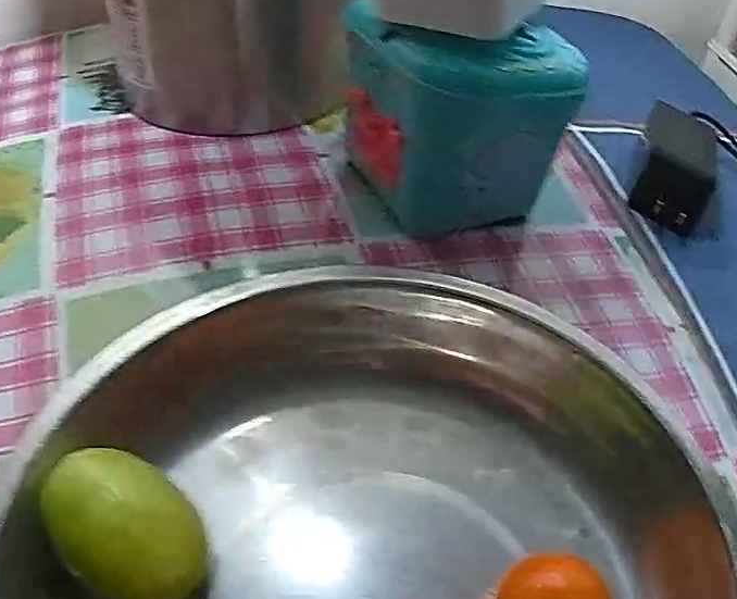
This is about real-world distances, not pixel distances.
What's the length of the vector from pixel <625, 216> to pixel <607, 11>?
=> about 29.9 centimetres
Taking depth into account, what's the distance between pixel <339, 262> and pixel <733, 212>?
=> about 24.0 centimetres
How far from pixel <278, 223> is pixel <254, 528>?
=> about 13.6 centimetres
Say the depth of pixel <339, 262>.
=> about 27.2 centimetres
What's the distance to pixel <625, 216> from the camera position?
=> about 32.4 centimetres
